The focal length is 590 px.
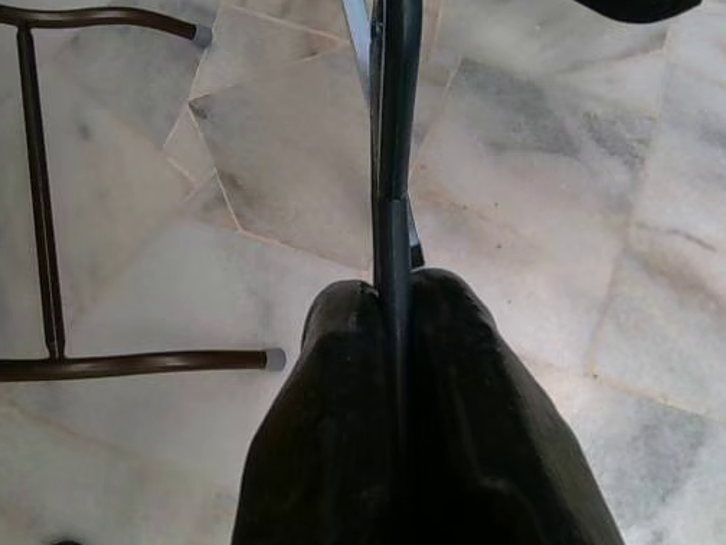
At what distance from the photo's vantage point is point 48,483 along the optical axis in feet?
2.138

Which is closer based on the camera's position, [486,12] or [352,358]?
[352,358]

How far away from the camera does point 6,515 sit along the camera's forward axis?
2.115 ft

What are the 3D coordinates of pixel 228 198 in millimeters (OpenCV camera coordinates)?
(-173, -95, 742)

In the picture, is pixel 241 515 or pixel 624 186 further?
pixel 624 186

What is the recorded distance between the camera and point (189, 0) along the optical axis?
0.833m

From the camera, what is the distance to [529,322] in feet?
2.252

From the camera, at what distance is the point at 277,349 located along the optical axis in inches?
26.71

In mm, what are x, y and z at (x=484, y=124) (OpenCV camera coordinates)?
(159, -192, 757)

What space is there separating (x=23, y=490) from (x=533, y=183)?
0.703m

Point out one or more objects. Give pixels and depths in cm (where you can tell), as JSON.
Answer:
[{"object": "thin dark bar", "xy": [399, 97]}, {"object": "tiled floor", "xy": [638, 286], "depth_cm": 69.6}]

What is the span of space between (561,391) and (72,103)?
2.442 feet

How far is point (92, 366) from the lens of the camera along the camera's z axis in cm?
56.4

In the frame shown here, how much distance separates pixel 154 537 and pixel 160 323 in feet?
0.779

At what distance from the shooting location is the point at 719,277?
697mm

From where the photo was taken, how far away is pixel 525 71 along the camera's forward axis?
77.8 centimetres

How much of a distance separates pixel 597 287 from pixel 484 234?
146mm
